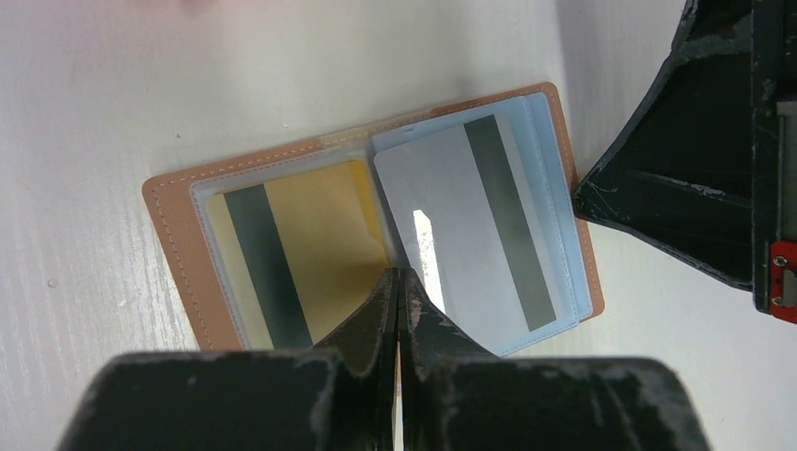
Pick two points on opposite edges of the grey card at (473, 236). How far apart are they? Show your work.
Physical span: about 8.6 cm
Edges: (438, 132), (509, 342)
Apparent span = sqrt((509 - 438)^2 + (342 - 132)^2) = 222 px
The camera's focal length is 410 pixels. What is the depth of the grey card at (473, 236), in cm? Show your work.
Depth = focal length * physical span / apparent span = 410 * 8.6 / 222 = 15.9 cm
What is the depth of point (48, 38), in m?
0.122
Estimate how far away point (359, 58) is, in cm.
14.8
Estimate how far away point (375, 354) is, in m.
0.073
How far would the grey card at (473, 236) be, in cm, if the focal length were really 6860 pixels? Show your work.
Depth = focal length * physical span / apparent span = 6860 * 8.6 / 222 = 265.7 cm
